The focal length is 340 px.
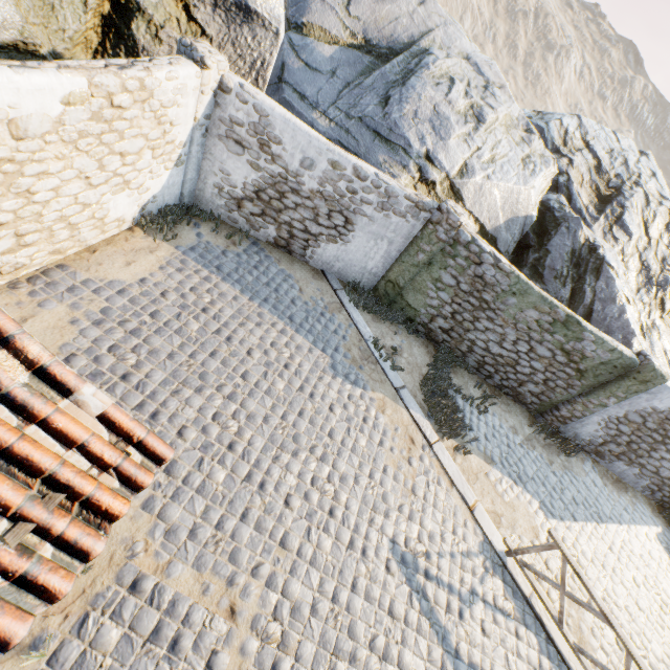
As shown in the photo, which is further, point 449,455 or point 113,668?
point 449,455

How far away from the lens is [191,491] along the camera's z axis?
4.82m

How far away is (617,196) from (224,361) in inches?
654

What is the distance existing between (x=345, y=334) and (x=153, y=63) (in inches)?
244

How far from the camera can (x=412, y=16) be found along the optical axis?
10688mm

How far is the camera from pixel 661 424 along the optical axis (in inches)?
353

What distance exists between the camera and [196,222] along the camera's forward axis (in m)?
8.17

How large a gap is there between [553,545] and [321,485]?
14.1 feet

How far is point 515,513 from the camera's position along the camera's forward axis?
24.7ft

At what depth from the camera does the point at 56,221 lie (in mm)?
5402

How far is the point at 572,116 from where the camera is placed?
48.4ft

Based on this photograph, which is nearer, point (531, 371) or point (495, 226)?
point (531, 371)

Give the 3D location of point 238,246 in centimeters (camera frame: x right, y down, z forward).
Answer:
(-242, -221, 838)

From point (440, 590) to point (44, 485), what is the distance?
20.6 ft

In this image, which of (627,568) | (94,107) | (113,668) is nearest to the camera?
(113,668)

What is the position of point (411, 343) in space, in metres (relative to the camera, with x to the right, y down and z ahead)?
(2.17, 0.25, 9.45)

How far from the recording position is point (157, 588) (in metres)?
4.06

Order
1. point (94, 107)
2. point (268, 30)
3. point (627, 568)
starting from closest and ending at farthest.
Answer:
point (94, 107), point (268, 30), point (627, 568)

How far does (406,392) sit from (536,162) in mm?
8446

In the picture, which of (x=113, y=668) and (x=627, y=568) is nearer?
(x=113, y=668)

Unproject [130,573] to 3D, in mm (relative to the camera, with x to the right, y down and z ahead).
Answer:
(-2460, 2863, 4027)

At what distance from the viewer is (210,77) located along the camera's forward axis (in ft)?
20.8

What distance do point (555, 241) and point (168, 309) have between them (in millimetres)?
10993
